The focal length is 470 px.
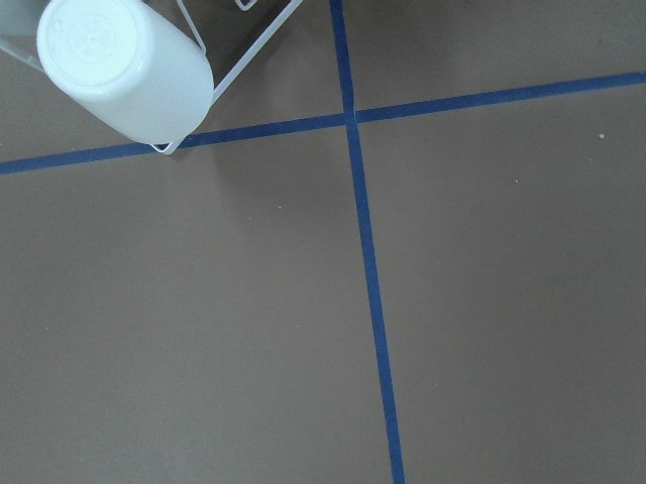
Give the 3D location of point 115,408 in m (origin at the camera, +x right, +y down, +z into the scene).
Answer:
(-0.174, 0.137, 0.392)

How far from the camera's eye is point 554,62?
371 mm

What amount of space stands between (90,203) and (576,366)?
1.376 feet

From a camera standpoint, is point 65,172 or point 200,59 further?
point 65,172

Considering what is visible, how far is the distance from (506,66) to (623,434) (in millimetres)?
315

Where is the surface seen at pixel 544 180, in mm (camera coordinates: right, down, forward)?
(177, -51, 376)

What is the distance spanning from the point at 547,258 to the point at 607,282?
0.05m

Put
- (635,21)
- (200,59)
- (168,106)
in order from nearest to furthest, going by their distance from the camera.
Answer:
(168,106) → (200,59) → (635,21)

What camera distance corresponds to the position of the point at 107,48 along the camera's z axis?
0.22 m

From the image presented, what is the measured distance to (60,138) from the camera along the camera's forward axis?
0.38 meters

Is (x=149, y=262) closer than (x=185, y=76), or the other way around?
(x=185, y=76)

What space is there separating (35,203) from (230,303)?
180 millimetres

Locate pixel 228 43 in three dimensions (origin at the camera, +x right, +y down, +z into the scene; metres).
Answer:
(-0.075, -0.160, 0.373)

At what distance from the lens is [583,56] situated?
1.214ft

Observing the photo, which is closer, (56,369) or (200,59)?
(200,59)

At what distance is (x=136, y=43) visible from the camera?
220 millimetres

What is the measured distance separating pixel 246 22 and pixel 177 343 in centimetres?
26.5

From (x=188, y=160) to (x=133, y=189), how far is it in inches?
1.98

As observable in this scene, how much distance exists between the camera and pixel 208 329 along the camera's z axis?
1.270ft

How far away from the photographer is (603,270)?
378mm

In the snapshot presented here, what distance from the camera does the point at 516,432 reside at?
38.6cm

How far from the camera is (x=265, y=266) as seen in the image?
384 millimetres

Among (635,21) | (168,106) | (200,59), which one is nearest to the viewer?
(168,106)
